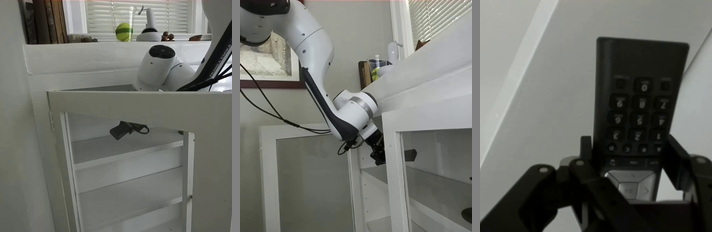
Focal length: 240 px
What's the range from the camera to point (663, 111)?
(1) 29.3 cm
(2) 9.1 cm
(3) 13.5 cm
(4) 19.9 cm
(3)
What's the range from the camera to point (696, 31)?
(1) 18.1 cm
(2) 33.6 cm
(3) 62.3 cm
(2)
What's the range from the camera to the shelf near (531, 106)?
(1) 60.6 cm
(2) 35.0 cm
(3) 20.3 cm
(3)
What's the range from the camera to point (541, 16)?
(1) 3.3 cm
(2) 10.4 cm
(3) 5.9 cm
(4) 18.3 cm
(4)
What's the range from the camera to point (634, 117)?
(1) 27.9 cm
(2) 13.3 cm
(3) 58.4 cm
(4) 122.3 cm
(2)
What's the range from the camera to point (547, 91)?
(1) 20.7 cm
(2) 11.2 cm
(1)
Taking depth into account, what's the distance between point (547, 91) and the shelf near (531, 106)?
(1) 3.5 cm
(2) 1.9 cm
(2)
